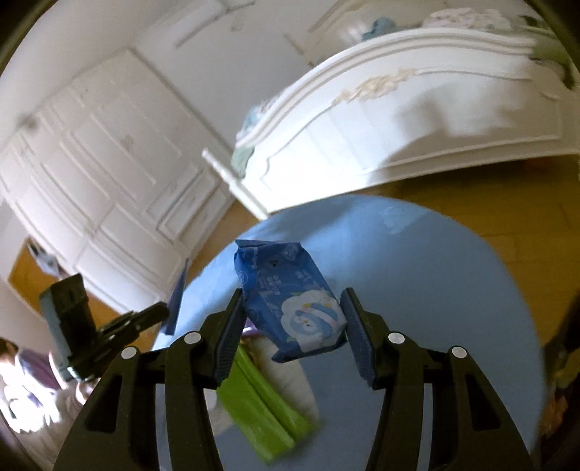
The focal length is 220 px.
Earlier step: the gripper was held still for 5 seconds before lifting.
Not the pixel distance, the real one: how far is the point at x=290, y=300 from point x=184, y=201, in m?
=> 2.29 m
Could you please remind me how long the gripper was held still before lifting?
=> The gripper was held still for 5 seconds.
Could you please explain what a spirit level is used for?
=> A spirit level is used to check whether a surface is perfectly horizontal or vertical.
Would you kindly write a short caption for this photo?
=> A gripper holds a crinkly packet above a table in a room with white furniture.
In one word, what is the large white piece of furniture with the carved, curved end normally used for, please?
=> Sleeping
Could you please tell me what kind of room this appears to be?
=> A bedroom
